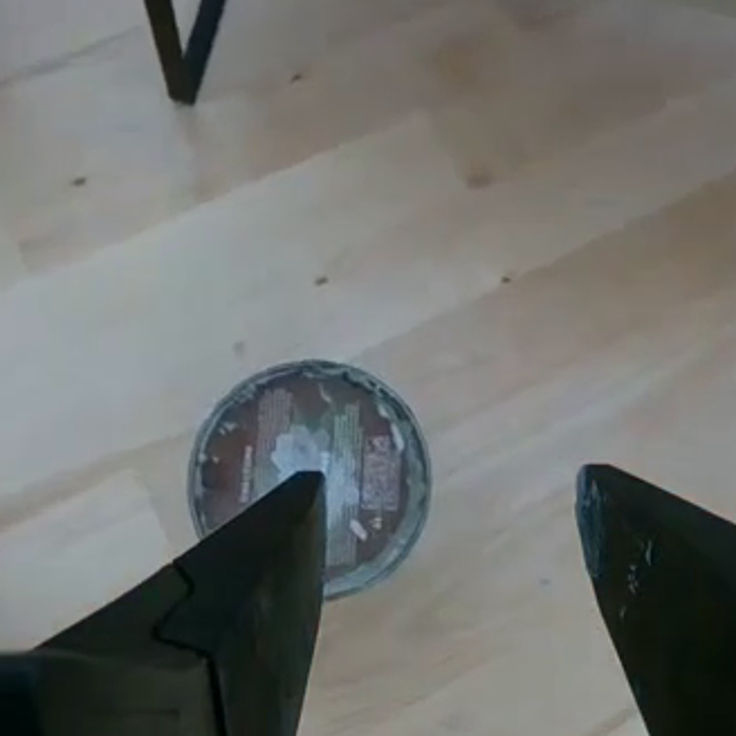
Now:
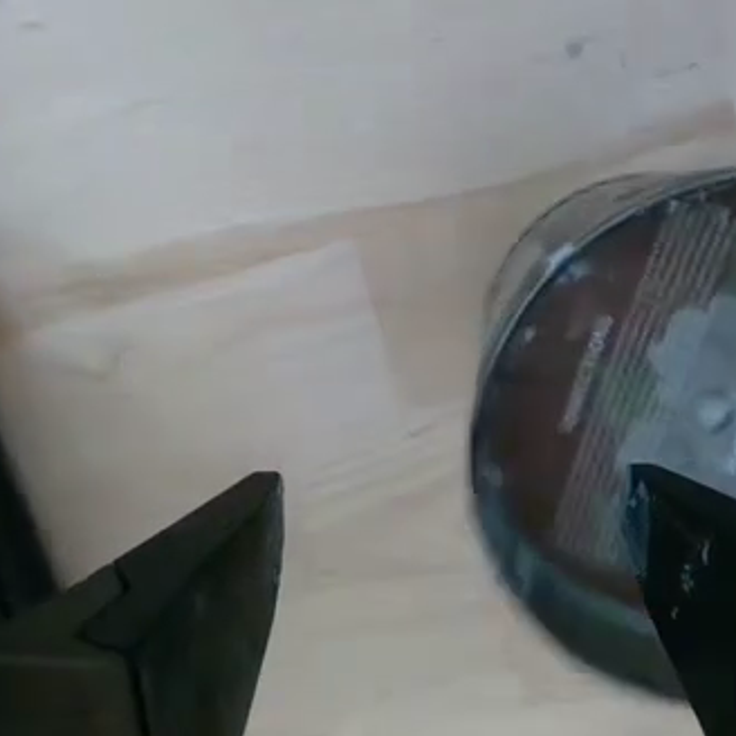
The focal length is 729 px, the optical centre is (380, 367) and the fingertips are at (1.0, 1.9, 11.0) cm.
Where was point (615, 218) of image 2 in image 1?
[241, 400]
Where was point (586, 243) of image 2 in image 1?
[225, 410]
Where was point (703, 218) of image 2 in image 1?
[275, 395]
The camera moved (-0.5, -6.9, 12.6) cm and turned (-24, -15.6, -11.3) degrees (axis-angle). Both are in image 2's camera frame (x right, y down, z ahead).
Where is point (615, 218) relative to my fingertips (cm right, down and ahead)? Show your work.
In image 1: (241, 400)
Lens distortion: small
With the camera's turn undone = (241, 400) rotated by (24, 15.6, 11.3) degrees = (468, 73)
Disparity in x = 468 - 615 = -147 px
Pixels from centre = 468 - 380 = 88 px
Depth = (focal length * move right - pixels from centre * move ahead) / disparity = (729 * (-0.5) - 88 * 12.6) / (-147) = (-364.5 - 1108.8) / (-147) = -1473.3 / (-147) = 10.0 cm
Right of the camera = (x - centre x) * depth / focal length = (615 - 380) * 10.0 / 729 = 3.2 cm
Down from the camera = (y - centre y) * depth / focal length = (218 - 367) * 10.0 / 729 = -2.0 cm
From the fingertips = (right, down, depth) - fingertips = (3.2, -2.0, 10.0) - (1.0, 1.9, 11.0) = (2.2, -3.9, -1.0) cm
Is that point where the fingertips would close? no
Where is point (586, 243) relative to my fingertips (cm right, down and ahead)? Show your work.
In image 1: (225, 410)
Lens distortion: small
With the camera's turn undone = (225, 410) rotated by (24, 15.6, 11.3) degrees = (450, 82)
Disparity in y = 82 - 243 = -161 px
Pixels from centre = 82 - 367 = -285 px
Depth = (focal length * move down - pixels from centre * move ahead) / disparity = (729 * (-6.9) - (-285) * 12.6) / (-161) = (-5030.1 - (-3591)) / (-161) = -1439.1 / (-161) = 8.9 cm
Right of the camera = (x - centre x) * depth / focal length = (586 - 380) * 8.9 / 729 = 2.5 cm
Down from the camera = (y - centre y) * depth / focal length = (243 - 367) * 8.9 / 729 = -1.5 cm
From the fingertips = (right, down, depth) - fingertips = (2.5, -1.5, 8.9) - (1.0, 1.9, 11.0) = (1.5, -3.4, -2.1) cm
Is that point where the fingertips would close? no
